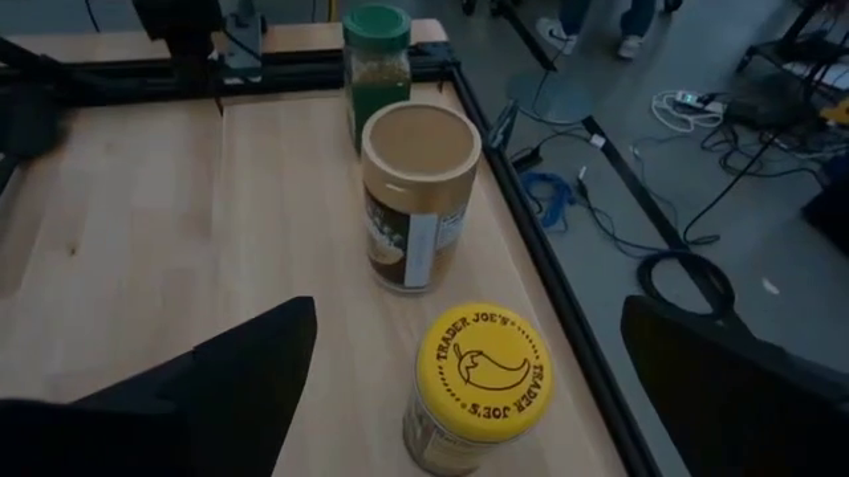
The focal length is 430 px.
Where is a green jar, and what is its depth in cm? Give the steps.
Position in the image: (376, 24)
Opposite edges: (345, 78), (409, 76)
Apparent span = √((409 - 345)² + (78 - 76)²) = 64 px
Physical span ≈ 4.5 cm
Depth = focal length · physical span / apparent span = 430 · 4.5 / 64 = 30.2 cm
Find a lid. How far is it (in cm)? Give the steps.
Position in the image: (484, 383)
Opposite edges: (484, 304), (484, 441)
Apparent span = 441 - 304 = 137 px
Physical span ≈ 4.8 cm
Depth = focal length · physical span / apparent span = 430 · 4.8 / 137 = 15.1 cm
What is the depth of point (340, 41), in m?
0.703
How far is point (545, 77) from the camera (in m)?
2.021
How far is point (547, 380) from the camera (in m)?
0.148
